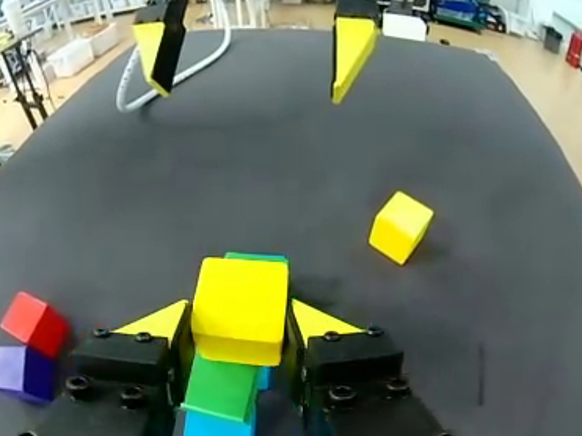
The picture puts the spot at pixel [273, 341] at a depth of 4 inches.
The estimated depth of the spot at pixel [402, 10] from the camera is 80 inches.
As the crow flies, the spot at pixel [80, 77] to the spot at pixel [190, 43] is 98 inches.
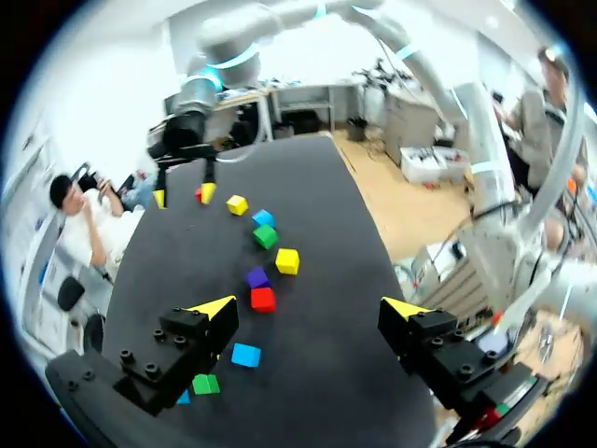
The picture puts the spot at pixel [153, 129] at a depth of 73 inches.
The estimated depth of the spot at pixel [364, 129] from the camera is 85 inches.
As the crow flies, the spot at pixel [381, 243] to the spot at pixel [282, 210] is 9 inches.
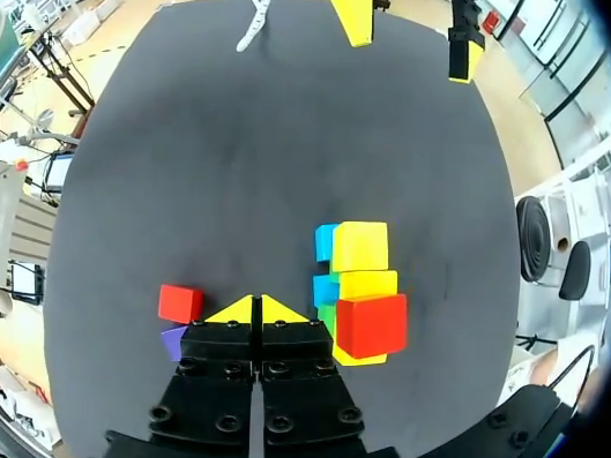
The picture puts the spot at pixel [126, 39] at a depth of 45 inches.
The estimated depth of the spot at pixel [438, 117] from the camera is 12 inches.
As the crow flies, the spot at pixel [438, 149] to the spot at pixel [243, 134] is 10 inches.
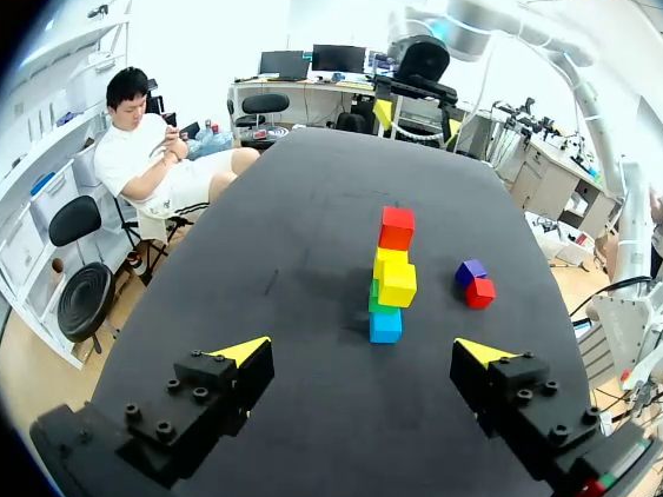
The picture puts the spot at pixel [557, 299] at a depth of 12 inches.
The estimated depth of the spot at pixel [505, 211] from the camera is 19 inches.
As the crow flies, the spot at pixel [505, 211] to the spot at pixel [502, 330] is 14 inches.
